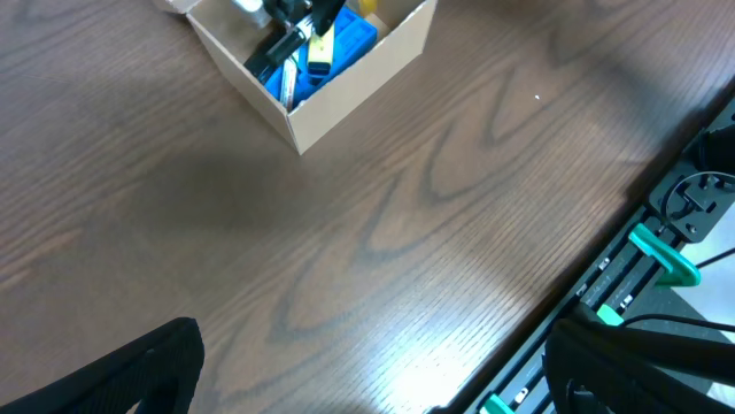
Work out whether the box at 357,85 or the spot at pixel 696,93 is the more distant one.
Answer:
spot at pixel 696,93
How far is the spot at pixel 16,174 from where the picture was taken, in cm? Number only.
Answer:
38.7
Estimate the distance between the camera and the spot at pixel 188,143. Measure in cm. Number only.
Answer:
40.3
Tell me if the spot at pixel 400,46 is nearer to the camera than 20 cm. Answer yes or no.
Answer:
no
